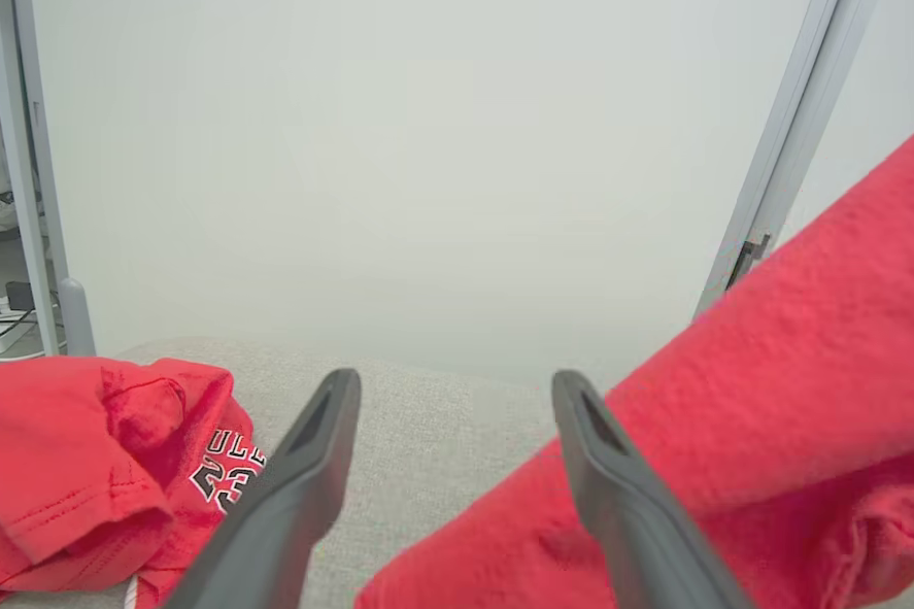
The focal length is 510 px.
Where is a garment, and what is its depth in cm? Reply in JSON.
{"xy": [48, 474], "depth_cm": 20.0}
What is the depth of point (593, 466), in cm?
8.0
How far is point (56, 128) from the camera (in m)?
0.69
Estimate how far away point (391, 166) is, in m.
0.68
